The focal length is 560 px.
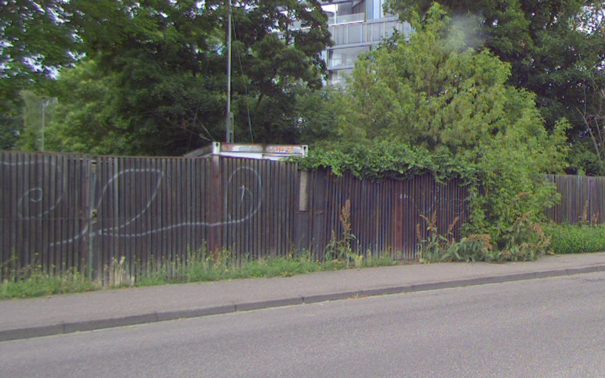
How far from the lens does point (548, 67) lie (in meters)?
18.2

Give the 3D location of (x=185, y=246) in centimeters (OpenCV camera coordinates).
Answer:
(-195, 94, 1014)

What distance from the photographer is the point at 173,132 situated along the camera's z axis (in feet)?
101

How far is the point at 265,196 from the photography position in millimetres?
10812

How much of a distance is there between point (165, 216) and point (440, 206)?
6.11 metres

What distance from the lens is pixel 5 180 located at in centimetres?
893

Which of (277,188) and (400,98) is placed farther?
(400,98)

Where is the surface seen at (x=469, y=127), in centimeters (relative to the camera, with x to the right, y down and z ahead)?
(445, -159, 1449)

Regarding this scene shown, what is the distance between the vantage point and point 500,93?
16238 millimetres

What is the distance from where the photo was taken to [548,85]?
61.2 feet

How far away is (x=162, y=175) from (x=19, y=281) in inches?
97.9

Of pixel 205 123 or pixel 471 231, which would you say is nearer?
pixel 471 231

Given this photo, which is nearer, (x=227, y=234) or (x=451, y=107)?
(x=227, y=234)

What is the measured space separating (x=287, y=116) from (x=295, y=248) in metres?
23.8

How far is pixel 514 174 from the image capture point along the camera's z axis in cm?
1292

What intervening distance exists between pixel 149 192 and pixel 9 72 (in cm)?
642

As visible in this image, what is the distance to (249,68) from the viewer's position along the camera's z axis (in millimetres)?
29104

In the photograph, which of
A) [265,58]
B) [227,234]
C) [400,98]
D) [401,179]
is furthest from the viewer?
[265,58]

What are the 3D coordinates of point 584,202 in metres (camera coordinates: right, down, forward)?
(8.13, 0.39, 15.19)

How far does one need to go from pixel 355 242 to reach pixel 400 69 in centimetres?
692

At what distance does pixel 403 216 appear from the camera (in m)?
12.3

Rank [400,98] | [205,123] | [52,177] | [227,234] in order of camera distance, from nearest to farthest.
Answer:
[52,177] → [227,234] → [400,98] → [205,123]

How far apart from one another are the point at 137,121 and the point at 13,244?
64.3ft
